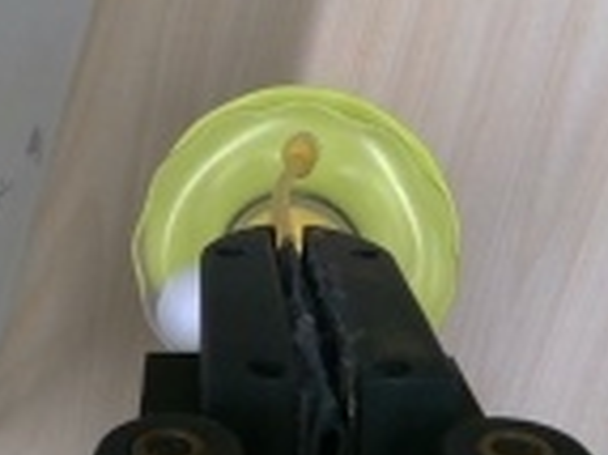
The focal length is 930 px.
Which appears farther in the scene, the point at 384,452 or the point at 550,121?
the point at 550,121

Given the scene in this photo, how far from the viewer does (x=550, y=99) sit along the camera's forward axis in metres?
0.366

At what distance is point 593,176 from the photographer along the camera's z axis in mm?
366

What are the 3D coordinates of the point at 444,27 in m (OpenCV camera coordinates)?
(0.053, -0.077, 0.365)

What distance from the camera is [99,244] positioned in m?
0.368

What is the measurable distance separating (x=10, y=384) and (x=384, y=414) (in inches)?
12.46

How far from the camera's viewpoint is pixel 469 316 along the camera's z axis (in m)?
0.368

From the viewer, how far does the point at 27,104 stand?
314 millimetres

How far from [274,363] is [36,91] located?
0.826ft

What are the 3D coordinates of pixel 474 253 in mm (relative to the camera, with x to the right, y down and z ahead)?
(65, 10, 367)

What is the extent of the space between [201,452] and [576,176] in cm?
31.5

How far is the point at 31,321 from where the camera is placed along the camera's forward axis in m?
0.369

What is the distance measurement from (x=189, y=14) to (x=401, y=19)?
3.26 inches

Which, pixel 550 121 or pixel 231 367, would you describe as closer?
pixel 231 367

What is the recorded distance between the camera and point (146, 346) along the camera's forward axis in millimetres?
369

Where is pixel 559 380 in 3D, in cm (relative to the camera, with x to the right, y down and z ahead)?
(9.8, 6.0, 36.8)

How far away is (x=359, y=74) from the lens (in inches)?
14.41

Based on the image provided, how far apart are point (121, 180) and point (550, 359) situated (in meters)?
0.183

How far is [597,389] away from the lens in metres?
0.368
